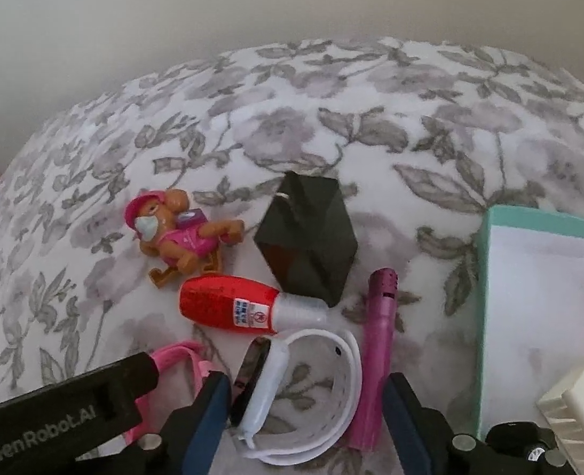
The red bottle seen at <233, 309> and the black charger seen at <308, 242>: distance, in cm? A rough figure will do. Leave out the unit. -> 5
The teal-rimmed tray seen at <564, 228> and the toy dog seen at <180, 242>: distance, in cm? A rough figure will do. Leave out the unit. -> 21
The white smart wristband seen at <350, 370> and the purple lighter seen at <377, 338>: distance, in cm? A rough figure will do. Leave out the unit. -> 2
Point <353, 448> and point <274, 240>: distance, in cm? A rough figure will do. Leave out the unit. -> 9
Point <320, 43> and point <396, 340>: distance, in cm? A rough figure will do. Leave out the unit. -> 34
